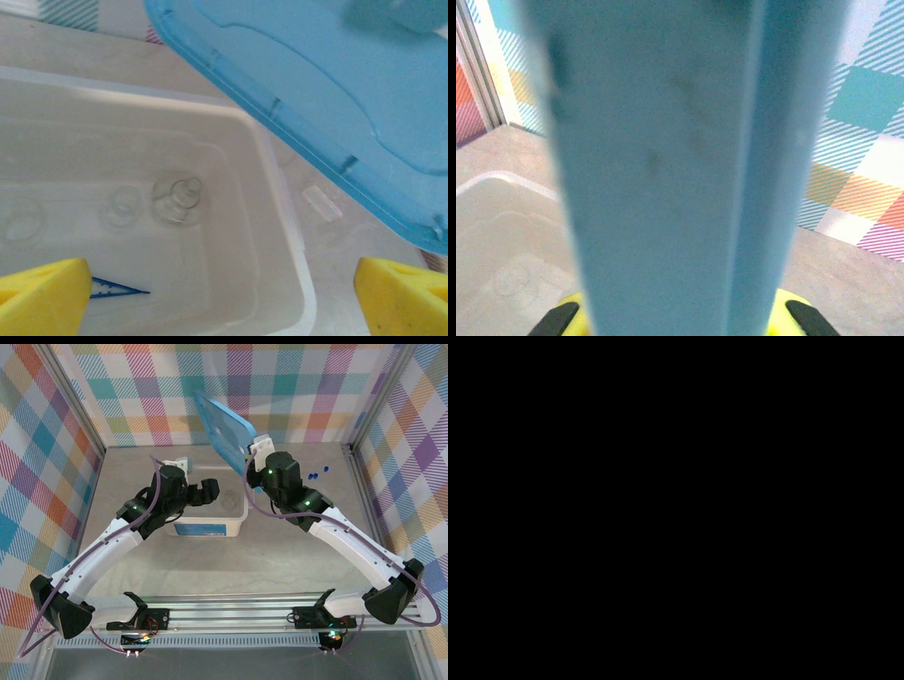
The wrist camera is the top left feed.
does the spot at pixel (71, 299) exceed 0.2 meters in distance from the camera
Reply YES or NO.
NO.
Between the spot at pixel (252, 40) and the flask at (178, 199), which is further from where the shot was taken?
The more distant is the flask at (178, 199).
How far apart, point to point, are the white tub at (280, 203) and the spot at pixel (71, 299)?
Around 21.6 centimeters.
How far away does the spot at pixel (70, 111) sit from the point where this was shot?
About 25.2 centimeters.
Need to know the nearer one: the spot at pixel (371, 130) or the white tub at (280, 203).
The spot at pixel (371, 130) is nearer the lens.
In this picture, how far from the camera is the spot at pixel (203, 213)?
It's about 40.0 centimeters away.
